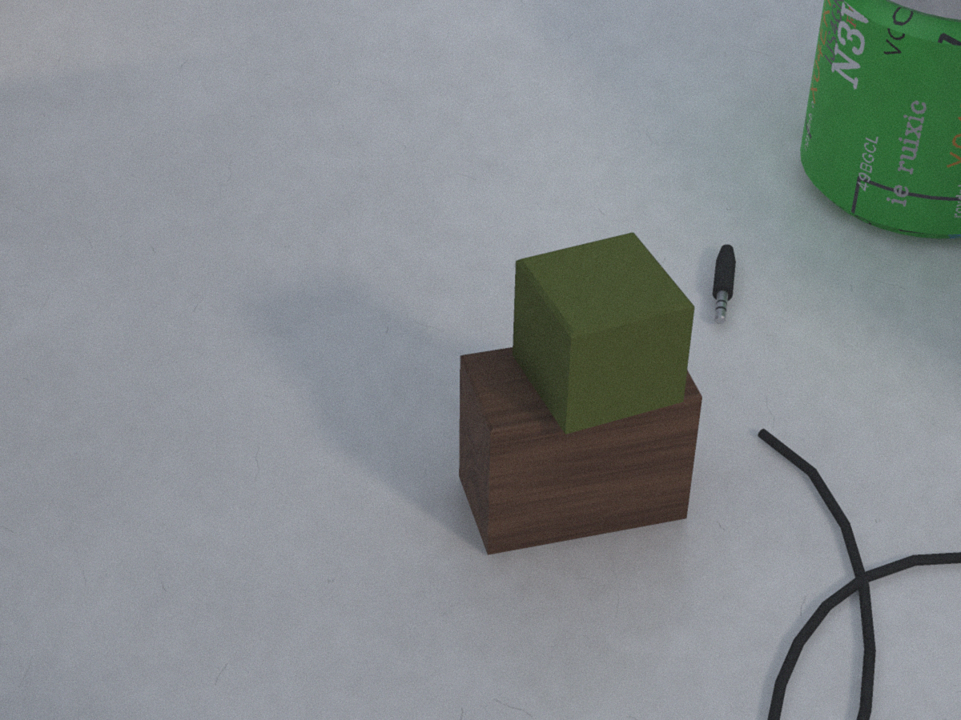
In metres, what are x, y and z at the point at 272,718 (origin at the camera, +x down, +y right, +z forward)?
(0.088, -0.051, 0.418)

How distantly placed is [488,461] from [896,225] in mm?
203

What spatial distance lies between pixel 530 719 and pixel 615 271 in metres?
0.113

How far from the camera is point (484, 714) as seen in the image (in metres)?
0.420

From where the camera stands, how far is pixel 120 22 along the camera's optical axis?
2.243ft

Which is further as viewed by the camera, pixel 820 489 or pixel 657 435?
pixel 820 489

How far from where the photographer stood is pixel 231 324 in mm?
536

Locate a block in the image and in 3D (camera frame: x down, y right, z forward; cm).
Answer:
[561,471], at (2.9, 2.1, 44.8)

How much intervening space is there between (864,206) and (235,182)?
21.7 cm

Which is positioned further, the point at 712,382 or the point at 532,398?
the point at 712,382

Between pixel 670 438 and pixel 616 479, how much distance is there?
0.061ft

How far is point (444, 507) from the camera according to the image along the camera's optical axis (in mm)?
475

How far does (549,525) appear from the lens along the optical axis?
45.9cm

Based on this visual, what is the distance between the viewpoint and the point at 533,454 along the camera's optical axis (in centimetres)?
44.1

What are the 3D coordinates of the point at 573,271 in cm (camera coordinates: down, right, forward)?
(-2.2, 2.3, 42.7)

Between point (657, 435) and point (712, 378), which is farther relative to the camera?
point (712, 378)

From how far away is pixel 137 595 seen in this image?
0.449m

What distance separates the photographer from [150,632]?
1.440 ft
